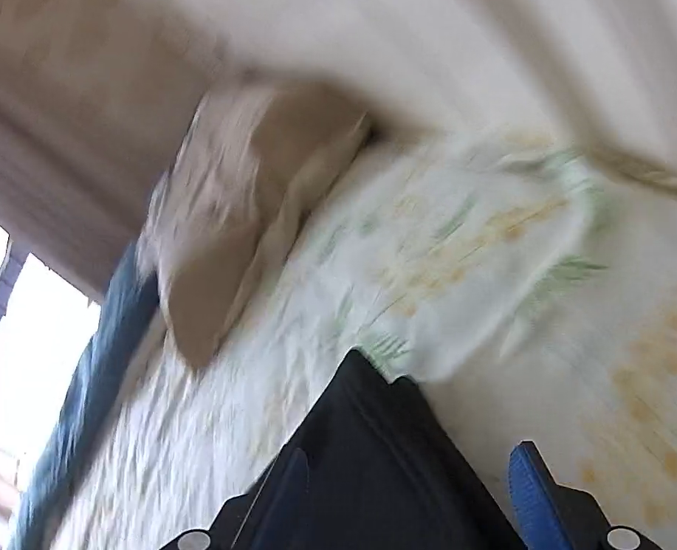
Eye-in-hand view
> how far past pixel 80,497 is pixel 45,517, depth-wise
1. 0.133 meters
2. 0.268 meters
1.
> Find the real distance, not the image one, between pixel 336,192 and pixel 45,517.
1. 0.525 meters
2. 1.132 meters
2.
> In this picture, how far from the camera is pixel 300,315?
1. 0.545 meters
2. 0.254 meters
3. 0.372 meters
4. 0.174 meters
3.
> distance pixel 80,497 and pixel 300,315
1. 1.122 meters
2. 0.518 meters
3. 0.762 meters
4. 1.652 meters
3.
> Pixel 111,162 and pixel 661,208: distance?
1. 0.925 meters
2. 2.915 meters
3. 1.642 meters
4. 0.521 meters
3.
